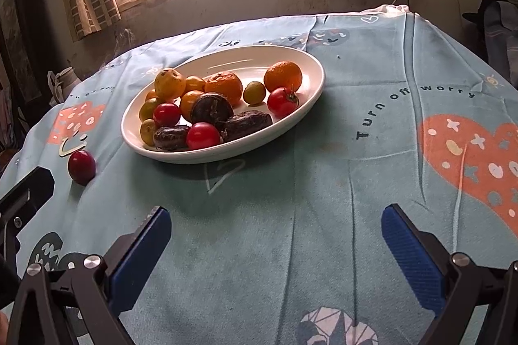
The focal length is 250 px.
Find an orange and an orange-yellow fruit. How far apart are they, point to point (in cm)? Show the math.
Orange: at (284, 72), depth ≈ 27.0 cm
Orange-yellow fruit: at (189, 98), depth ≈ 25.8 cm
Offset in the image plane ≈ 10.7 cm
Depth offset = 27.0 - 25.8 = 1.2 cm
Straight-line distance = √(offset in the image plane² + depth offset²) = √(10.7² + 1.2²) = 10.8 cm
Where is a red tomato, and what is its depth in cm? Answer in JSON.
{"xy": [203, 135], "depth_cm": 21.7}
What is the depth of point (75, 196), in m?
0.217
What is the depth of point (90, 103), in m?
0.389
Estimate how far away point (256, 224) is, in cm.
17.4
